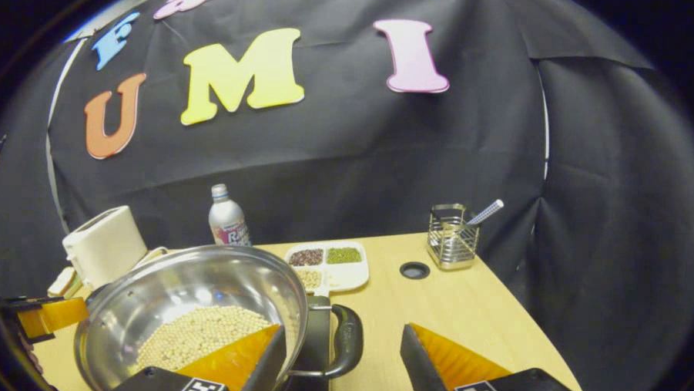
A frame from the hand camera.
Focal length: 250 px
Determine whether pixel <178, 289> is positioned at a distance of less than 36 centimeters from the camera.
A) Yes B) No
A)
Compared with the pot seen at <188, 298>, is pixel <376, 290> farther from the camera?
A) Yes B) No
A)
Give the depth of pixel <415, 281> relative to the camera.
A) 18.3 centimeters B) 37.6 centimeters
B)
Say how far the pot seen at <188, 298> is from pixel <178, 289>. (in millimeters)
20 millimeters.
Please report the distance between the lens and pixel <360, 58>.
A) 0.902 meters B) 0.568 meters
B)
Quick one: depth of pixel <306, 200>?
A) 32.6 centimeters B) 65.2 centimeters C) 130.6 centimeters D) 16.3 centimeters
B)
